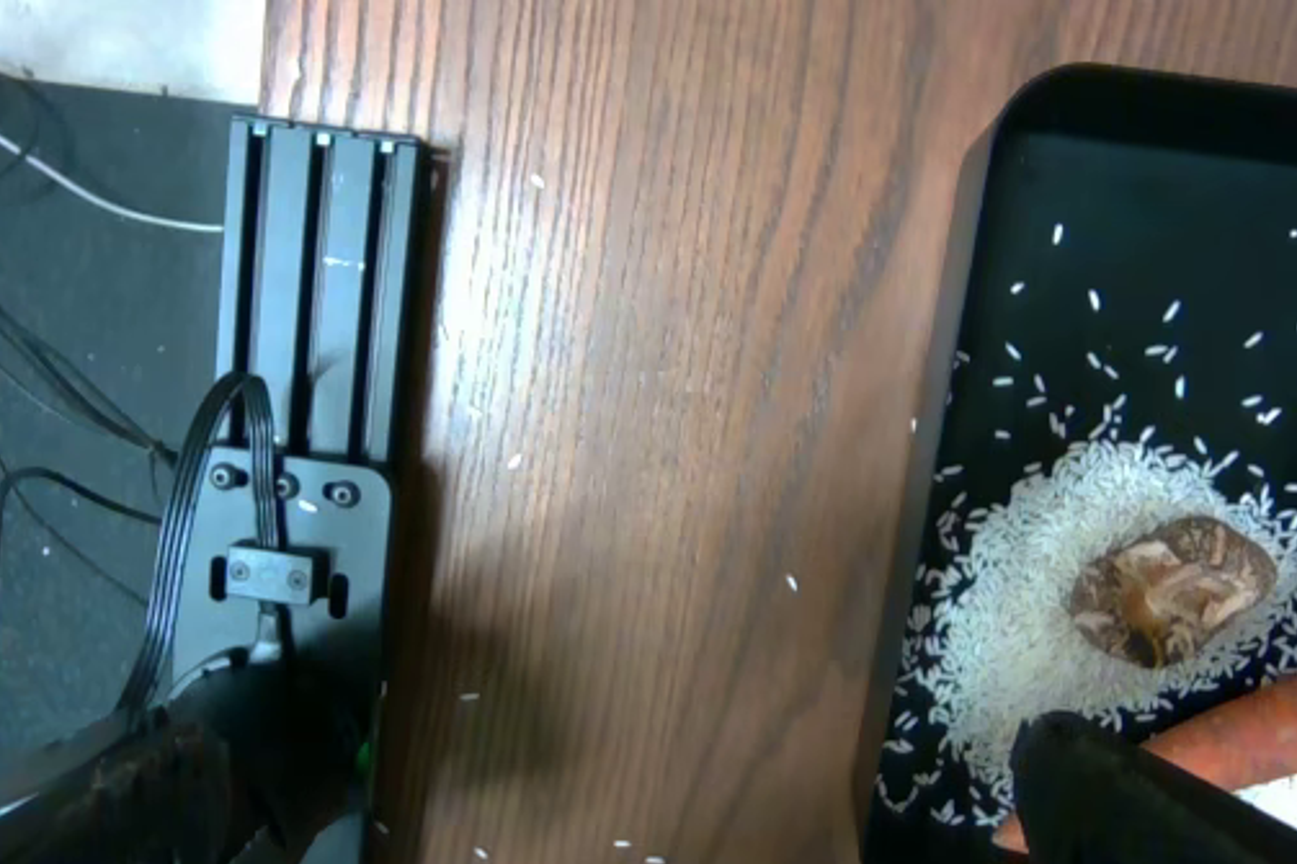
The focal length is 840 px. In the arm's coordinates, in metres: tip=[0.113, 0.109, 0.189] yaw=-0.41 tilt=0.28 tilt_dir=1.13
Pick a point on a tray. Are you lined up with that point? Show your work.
Tray: pixel (1231, 202)
Going straight down, the gripper lands at: (616, 462)
Error right in the image ≈ 0.200 m
Error up in the image ≈ 0.088 m
Image right, in the arm's axes = (cos(yaw), sin(yaw)) = (cos(-0.41), sin(-0.41)) = (0.917, -0.399)
Image up, in the arm's axes = (-sin(yaw), cos(yaw)) = (0.399, 0.917)
Move = error right · image right + error up · image up = 0.200 · (0.917, -0.399) + 0.088 · (0.399, 0.917) = (0.219, 0.001) m
Target = tip + move = (0.113, 0.109) + (0.219, 0.001) = (0.332, 0.110) m
Distance to move = √(0.219² + 0.001²) = 0.219 m
Lined up (within 0.02 m)? 0.219 ≥ 0.02, so no
